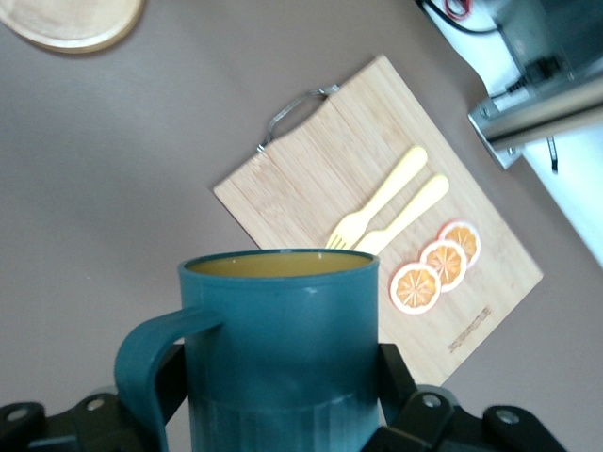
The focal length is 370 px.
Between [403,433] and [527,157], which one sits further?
[527,157]

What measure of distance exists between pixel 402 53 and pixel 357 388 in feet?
1.322

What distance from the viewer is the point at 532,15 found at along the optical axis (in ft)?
1.372

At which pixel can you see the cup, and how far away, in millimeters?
(277, 358), 112 millimeters

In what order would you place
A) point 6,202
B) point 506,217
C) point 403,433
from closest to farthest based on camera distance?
point 403,433 → point 6,202 → point 506,217

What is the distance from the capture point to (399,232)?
15.63 inches

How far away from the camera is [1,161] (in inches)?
13.06

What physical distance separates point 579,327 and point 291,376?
0.520 m

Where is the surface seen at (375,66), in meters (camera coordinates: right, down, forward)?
(0.077, -0.178, 0.396)

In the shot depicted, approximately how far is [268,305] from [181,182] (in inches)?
11.35

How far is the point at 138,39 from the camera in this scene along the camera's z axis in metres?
0.359

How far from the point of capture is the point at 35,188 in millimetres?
337

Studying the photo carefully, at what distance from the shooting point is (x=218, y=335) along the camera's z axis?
0.116m

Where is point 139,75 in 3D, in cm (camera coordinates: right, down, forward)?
(-16.3, -15.3, 35.9)

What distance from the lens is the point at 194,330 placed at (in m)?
0.109

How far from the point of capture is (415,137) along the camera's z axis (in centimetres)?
40.4

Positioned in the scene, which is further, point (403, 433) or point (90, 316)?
point (90, 316)

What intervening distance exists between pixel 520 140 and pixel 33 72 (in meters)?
0.495
